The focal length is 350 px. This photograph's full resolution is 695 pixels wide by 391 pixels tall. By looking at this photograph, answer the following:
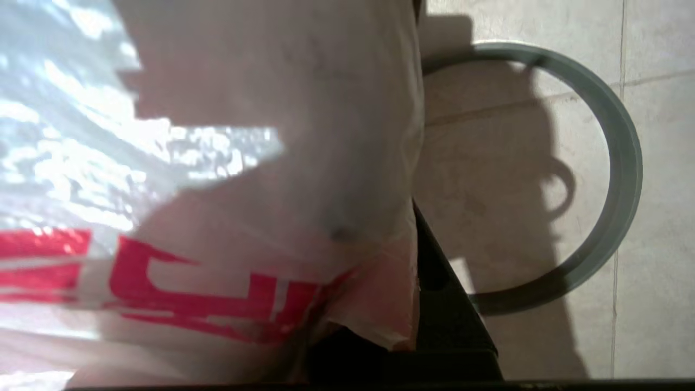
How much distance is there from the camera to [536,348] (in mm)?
379

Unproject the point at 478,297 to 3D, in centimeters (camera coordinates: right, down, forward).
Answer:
(13.7, 10.6, 36.4)

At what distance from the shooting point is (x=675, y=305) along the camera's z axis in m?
0.331

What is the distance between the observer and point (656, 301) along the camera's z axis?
0.333 m

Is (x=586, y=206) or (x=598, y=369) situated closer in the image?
(x=586, y=206)

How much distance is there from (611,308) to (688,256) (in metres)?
0.080

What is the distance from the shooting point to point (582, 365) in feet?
1.242

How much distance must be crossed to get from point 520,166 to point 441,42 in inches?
4.96

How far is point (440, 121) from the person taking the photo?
0.301 meters

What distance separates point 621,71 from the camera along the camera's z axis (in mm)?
262

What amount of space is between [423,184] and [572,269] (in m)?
0.166

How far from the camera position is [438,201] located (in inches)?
12.97

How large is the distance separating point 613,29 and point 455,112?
12.3 cm

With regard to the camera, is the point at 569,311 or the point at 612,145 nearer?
the point at 612,145

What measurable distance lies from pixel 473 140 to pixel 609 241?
15.7 centimetres

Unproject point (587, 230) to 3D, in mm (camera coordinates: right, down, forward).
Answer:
(219, 31, 316)

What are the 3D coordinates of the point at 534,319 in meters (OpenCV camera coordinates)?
(0.196, 0.129, 0.364)

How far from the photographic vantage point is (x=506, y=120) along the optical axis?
0.292 m

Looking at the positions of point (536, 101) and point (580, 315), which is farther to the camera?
point (580, 315)

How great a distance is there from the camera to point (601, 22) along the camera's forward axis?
252mm

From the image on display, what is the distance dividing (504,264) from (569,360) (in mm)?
147
